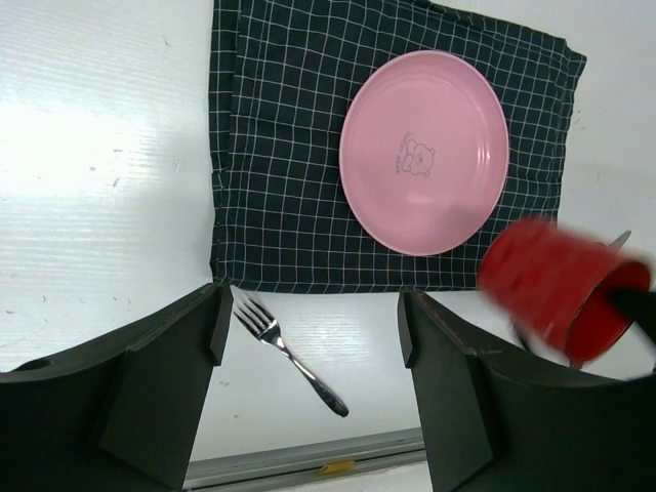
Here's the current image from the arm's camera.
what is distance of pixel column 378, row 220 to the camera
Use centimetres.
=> 40.8 cm
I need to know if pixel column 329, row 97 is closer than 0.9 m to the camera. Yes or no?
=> Yes
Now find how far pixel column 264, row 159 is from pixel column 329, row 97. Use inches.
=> 3.3 in
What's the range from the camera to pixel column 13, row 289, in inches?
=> 12.4 in
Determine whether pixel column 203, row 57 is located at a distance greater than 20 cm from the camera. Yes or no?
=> Yes
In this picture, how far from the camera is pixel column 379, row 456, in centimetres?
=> 49.4 cm
